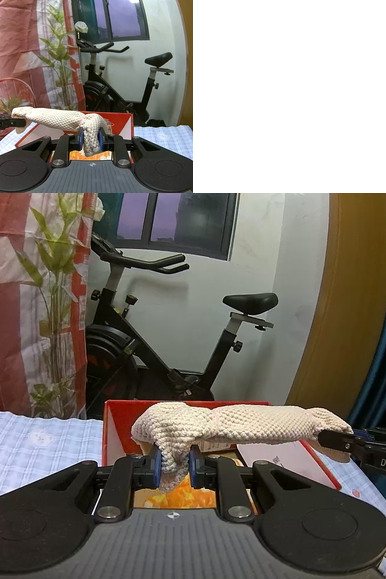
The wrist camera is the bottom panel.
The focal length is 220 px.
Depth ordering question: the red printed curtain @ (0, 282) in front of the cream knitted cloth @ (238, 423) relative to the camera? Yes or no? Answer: No.
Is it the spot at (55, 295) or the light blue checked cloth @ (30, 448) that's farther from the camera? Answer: The spot at (55, 295) is deeper.
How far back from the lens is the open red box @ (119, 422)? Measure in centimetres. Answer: The camera is 35 cm from the open red box @ (119, 422).
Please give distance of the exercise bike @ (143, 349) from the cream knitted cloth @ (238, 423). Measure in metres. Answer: About 0.92 m, straight-line.
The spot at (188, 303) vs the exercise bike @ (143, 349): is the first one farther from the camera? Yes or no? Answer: Yes.
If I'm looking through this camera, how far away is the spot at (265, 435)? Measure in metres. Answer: Around 0.15 m.
